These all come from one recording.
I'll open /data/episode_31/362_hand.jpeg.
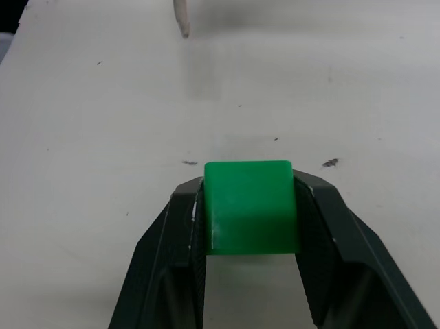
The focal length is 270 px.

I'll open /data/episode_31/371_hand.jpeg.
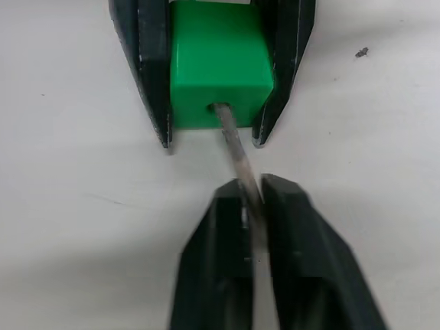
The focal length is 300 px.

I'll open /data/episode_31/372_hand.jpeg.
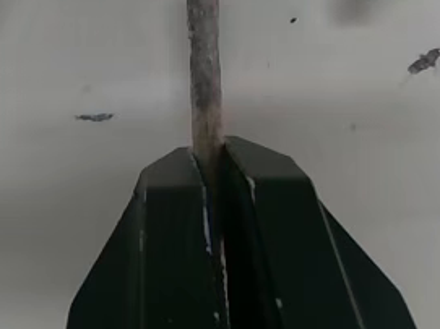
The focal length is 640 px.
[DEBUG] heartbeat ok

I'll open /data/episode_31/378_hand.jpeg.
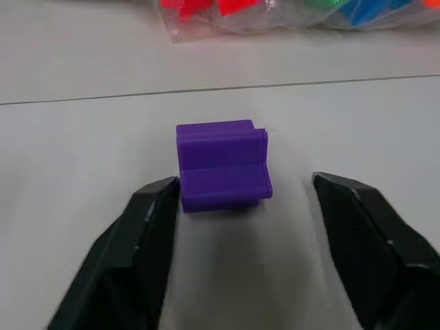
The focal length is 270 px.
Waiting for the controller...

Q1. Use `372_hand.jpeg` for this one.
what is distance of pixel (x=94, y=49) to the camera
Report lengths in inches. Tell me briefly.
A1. Depth: 4 inches.

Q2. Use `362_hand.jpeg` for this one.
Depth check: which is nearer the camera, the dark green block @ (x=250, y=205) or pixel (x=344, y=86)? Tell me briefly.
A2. Looks like the dark green block @ (x=250, y=205).

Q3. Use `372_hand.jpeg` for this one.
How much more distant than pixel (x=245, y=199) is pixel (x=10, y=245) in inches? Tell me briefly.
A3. About 1 inch.

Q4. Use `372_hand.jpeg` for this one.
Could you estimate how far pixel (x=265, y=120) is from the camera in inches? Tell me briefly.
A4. I'd say 4 inches.

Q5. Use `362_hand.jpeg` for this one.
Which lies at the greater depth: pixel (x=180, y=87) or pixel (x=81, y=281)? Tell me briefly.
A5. Probably pixel (x=180, y=87).

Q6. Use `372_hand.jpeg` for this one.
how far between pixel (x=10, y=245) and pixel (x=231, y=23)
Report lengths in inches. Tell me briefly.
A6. That's roughly 2 inches.

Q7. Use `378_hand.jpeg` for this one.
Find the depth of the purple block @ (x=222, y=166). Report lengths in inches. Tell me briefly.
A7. Its depth is about 4 inches.

